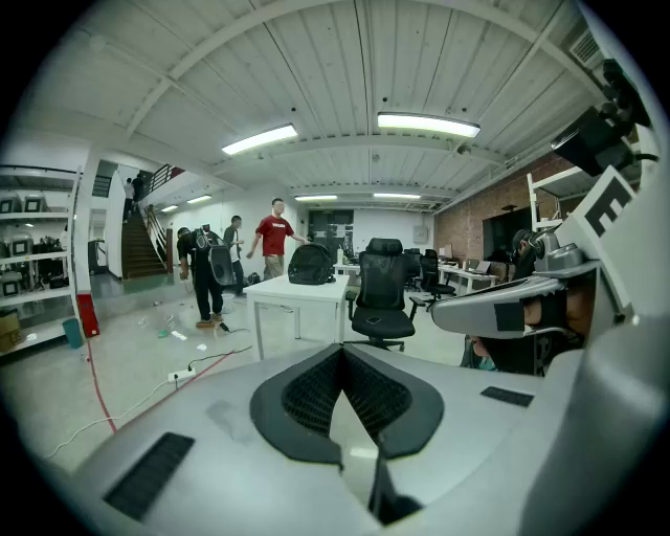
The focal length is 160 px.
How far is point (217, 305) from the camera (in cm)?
178.9
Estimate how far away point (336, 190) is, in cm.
424.8
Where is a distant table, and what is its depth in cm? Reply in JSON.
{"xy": [305, 292], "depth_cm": 88.6}
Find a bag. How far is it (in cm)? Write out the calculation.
Pixel: (311, 265)
Endpoints: (289, 263), (332, 263)
Span in pixels = 332 − 289 = 43 px
Real span ≈ 31.6 cm
Depth = focal length × real span ÷ span in pixels = 160 × 31.6 ÷ 43 = 117.6 cm
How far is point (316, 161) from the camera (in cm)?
300.1
